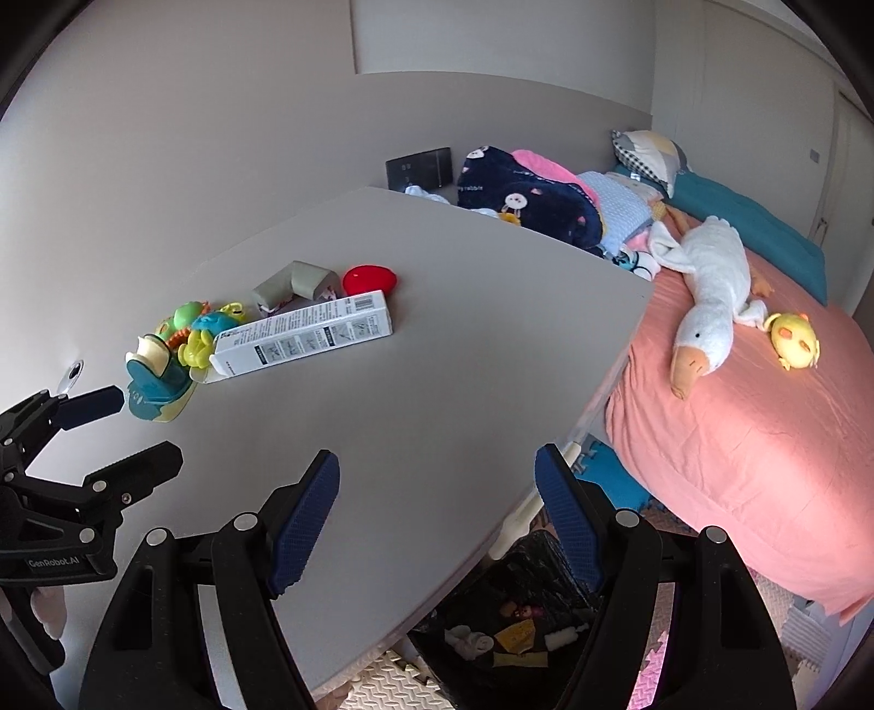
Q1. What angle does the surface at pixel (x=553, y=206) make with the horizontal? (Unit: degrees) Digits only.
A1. 31

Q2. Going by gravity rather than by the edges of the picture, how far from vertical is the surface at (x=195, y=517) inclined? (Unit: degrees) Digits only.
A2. 90

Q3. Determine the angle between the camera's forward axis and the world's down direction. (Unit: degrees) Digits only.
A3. 44

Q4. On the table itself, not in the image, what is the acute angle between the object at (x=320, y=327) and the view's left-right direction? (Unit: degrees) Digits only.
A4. 17

